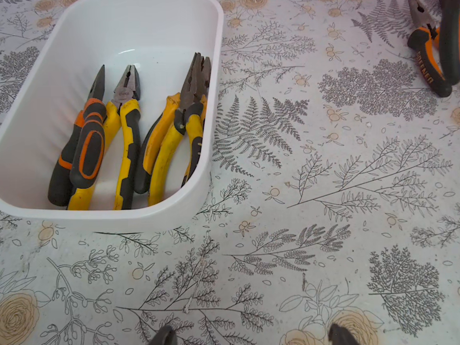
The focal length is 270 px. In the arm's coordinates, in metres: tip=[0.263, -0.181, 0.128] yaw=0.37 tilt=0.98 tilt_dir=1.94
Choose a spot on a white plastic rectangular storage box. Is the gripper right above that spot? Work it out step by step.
White plastic rectangular storage box: at (147, 28)
Spot straight below the gripper: (261, 339)
Offset right in the picture ≈ -0.127 m
Offset up in the picture ≈ 0.287 m
Picture right, in the arm's axes = (cos(yaw), sin(yaw)) = (cos(0.37), sin(0.37)) = (0.932, 0.362)
Picture up, in the arm's axes = (-sin(yaw), cos(yaw)) = (-0.362, 0.932)
Move = offset right · picture right + offset up · picture up = -0.127 · (0.932, 0.362) + 0.287 · (-0.362, 0.932) = (-0.222, 0.222) m
Goal = tip + move = (0.263, -0.181) + (-0.222, 0.222) = (0.041, 0.041) m
Length of the move = √((-0.222)² + 0.222²) = 0.314 m
Lined up (within 0.02 m)? 0.314 ≥ 0.02, so no
